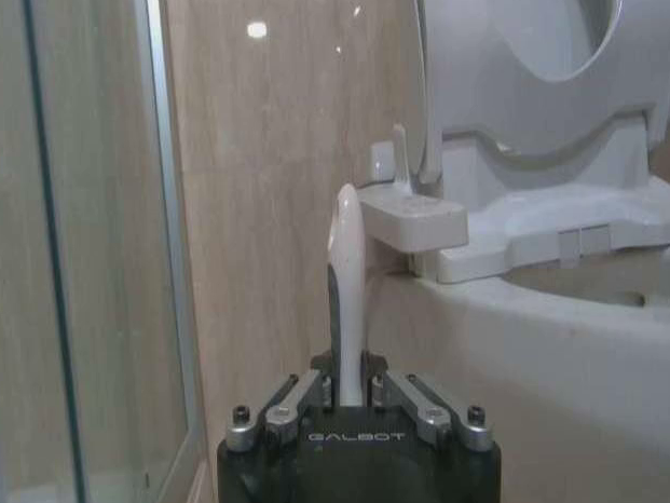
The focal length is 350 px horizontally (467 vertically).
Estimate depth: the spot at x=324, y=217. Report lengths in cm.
about 81.9 cm

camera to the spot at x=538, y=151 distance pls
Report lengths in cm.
about 51.0 cm

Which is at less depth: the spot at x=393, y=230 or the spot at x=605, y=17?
the spot at x=393, y=230

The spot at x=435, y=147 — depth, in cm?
about 47.8 cm

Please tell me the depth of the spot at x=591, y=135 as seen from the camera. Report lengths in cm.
about 51.8 cm

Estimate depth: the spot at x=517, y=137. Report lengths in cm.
about 49.5 cm

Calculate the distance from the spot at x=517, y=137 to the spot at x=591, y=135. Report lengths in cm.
about 12.6 cm

